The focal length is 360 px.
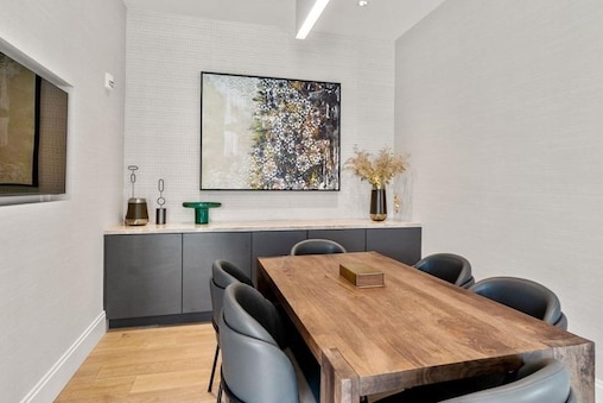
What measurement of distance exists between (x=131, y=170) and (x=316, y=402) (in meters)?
3.04

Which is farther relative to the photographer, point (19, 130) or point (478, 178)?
point (478, 178)

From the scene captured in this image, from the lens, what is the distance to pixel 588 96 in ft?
6.87

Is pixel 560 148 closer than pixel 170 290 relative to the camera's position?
Yes

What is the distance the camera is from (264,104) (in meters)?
3.87

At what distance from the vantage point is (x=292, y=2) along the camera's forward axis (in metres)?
3.37

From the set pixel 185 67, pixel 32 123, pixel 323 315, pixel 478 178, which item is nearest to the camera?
pixel 323 315

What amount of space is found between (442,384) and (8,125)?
2.13m

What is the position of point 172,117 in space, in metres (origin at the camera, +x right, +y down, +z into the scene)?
(-1.33, -0.88, 3.70)

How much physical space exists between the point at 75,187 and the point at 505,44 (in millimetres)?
3251

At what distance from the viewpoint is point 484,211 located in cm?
296

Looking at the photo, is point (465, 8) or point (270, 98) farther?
point (270, 98)

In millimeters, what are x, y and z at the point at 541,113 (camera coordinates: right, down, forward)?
(1636, -600, 2393)

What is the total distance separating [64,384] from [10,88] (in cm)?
180

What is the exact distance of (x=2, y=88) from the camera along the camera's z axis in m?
1.49

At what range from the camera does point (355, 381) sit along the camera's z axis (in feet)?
3.13

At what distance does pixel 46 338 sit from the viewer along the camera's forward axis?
207cm

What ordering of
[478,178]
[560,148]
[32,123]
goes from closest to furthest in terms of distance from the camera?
1. [32,123]
2. [560,148]
3. [478,178]

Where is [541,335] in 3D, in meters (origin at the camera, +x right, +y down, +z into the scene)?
(0.79, 0.44, 1.20)

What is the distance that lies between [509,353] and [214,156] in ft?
10.6

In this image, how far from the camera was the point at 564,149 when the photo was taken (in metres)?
2.25

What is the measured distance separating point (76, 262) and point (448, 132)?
3232mm

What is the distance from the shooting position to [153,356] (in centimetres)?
273
